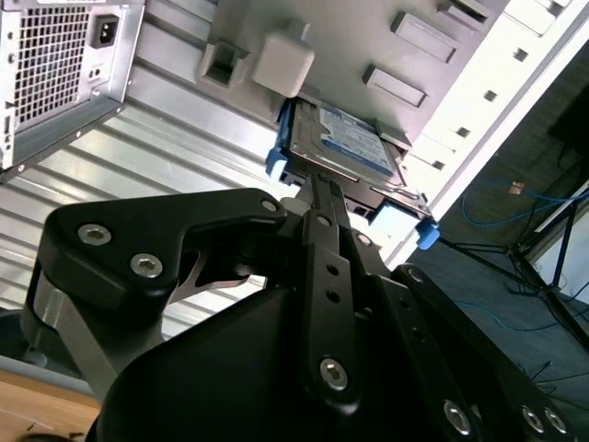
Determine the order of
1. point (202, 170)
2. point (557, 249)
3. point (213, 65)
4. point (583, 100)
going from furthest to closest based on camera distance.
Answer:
point (557, 249) > point (583, 100) > point (202, 170) > point (213, 65)

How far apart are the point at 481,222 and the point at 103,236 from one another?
146.4 cm

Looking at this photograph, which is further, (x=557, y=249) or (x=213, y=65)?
(x=557, y=249)

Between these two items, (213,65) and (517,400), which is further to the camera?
(213,65)

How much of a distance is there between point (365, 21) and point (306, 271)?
28.6 centimetres

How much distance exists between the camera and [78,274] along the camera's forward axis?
0.070 meters

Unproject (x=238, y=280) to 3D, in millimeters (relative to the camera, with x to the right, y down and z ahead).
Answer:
(-17, 19, 110)

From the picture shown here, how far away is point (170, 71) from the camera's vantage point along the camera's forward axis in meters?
0.341

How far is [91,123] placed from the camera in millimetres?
300

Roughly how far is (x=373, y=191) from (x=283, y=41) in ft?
0.329

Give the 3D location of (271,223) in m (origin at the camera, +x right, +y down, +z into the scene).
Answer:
(-0.006, 0.001, 0.110)

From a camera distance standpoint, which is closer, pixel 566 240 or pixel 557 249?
pixel 566 240

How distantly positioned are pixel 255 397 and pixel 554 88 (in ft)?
4.442

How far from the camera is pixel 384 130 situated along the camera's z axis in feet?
1.087

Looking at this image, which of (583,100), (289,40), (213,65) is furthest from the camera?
(583,100)

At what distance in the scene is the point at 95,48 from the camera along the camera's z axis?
28.1cm

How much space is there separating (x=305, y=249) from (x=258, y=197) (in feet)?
0.085

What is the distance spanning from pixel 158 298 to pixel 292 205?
0.072 m

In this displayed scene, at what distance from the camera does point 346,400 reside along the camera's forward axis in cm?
6.2

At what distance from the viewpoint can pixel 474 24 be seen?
0.931ft

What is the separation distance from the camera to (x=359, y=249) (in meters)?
0.119

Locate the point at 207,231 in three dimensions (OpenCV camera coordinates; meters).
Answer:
(-0.022, 0.003, 0.095)

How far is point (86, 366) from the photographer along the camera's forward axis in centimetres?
7.2
